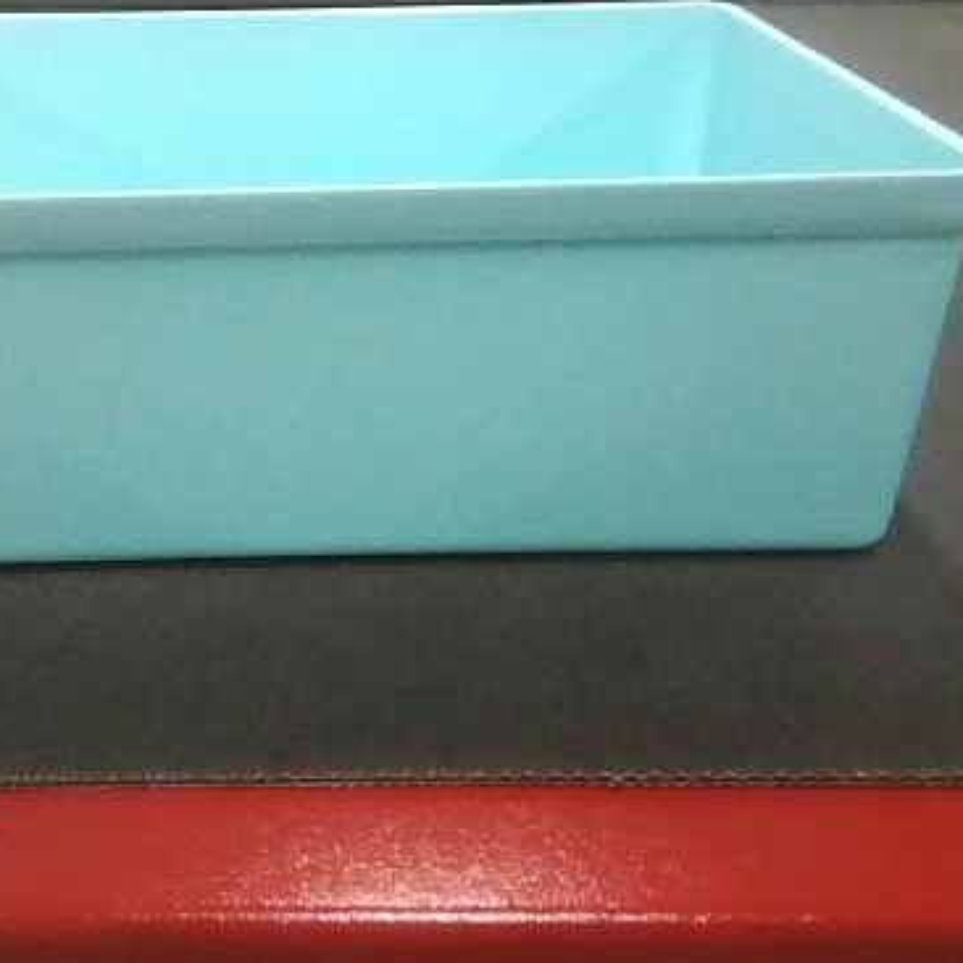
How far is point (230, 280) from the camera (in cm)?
29.6
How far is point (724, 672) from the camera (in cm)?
28.7
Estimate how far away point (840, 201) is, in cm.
28.2
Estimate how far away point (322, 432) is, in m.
0.313
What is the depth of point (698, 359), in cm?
30.1
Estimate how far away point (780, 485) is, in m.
0.316
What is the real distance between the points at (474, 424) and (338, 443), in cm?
3.3
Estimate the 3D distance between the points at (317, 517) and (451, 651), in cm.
4.9
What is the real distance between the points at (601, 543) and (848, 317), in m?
0.080
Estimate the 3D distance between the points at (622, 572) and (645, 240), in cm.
8.7
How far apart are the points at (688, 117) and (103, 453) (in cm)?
29.7
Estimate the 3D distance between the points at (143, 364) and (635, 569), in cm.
13.2
